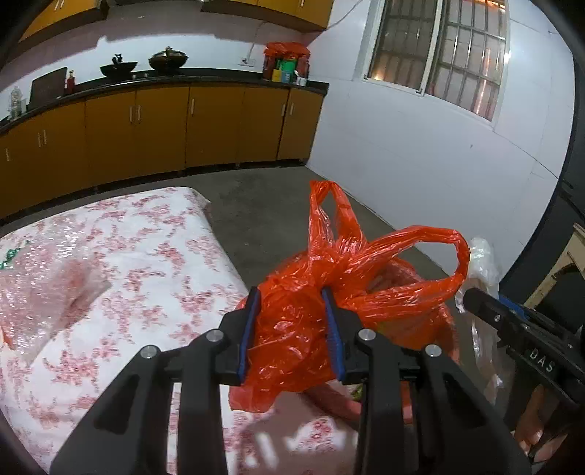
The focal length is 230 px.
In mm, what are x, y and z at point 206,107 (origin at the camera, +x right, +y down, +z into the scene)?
(-598, -917, 1282)

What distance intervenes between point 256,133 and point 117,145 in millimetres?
1077

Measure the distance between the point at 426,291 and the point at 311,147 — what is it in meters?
2.11

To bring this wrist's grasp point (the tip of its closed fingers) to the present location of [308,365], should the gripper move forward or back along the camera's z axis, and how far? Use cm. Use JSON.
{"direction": "back", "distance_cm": 3.6}

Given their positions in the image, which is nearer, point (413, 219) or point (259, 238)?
point (259, 238)

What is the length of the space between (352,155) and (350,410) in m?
1.77

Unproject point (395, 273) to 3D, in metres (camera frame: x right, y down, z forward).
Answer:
(0.182, 0.061, 0.365)

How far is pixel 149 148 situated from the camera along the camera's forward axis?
48.26 inches

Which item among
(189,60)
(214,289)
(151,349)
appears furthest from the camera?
(189,60)

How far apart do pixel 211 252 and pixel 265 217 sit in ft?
3.37

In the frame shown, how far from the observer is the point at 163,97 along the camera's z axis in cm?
106.2

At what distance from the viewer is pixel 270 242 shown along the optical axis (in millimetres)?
1155

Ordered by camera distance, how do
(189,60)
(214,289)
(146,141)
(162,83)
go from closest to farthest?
(214,289)
(162,83)
(146,141)
(189,60)

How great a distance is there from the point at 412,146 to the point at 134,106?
183.9cm

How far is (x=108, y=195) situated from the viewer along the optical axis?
116.2 cm

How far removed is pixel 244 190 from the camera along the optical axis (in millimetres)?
1530

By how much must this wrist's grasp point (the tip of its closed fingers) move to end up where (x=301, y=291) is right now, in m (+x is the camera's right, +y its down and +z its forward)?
(0.005, -0.010, -0.026)

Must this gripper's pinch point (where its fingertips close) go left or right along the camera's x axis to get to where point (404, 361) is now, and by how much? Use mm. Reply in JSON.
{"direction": "right", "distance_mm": 39}

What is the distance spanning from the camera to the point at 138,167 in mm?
1253

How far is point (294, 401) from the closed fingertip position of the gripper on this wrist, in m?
0.12

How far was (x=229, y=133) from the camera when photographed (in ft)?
4.97

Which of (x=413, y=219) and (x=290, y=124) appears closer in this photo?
(x=413, y=219)

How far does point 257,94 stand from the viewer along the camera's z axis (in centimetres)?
142.2

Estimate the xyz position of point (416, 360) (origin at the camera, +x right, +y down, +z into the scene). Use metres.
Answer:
(0.044, 0.043, 0.062)

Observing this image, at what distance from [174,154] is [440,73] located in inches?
79.70

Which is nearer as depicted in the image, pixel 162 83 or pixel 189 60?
pixel 162 83

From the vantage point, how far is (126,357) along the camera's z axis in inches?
6.05
